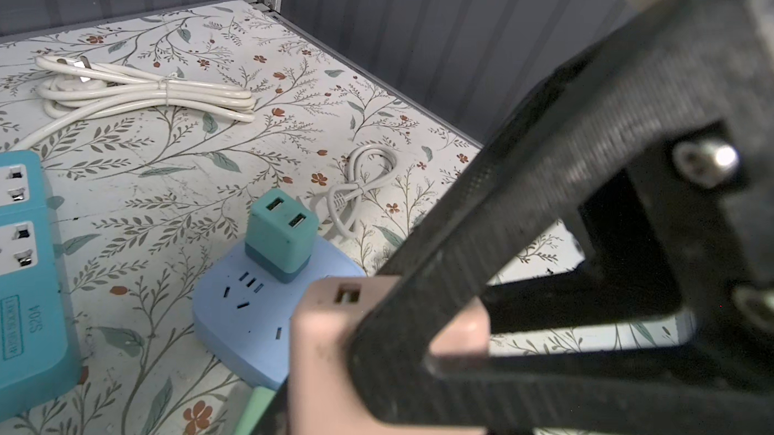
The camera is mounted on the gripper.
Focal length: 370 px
My fingers vs the teal plug @ (283,224): how far apart, left to right? Use a full sentence.
Answer:
To line the gripper up with the teal plug @ (283,224), it needs to move 63 millimeters left.
My fingers vs the blue power strip @ (3,346): how far apart, left to right? Use a full sentence.
Answer:
To line the gripper up with the blue power strip @ (3,346), it needs to move 189 millimeters left.
From where this photo was taken, how far away is the blue power strip @ (3,346)? Use a full sentence.
Answer:
Looking through the camera, the blue power strip @ (3,346) is about 184 millimeters away.
How far forward until the jaws are level with the teal plug @ (283,224)? Use a full sentence.
Answer:
The fingertips would come level with the teal plug @ (283,224) after a forward move of 132 millimeters.
